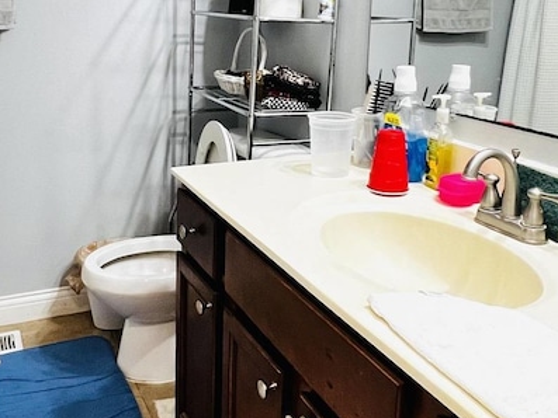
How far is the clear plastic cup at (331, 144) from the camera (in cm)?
159.8
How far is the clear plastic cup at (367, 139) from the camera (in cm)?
157.9
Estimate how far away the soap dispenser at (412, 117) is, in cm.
153.0
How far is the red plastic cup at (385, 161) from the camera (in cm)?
138.9
